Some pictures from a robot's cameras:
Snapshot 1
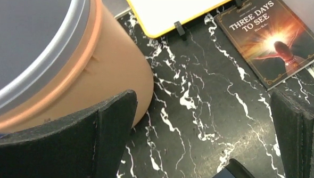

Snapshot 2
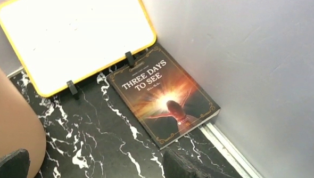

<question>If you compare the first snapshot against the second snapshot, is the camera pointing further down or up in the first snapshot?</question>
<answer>down</answer>
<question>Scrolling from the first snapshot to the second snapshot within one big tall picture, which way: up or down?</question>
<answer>up</answer>
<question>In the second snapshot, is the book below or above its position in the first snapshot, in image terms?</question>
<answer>below</answer>
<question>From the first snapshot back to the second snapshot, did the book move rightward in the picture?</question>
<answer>no</answer>
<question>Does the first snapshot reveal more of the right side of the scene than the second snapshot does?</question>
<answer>no</answer>
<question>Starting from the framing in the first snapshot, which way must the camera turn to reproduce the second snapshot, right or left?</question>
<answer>right</answer>
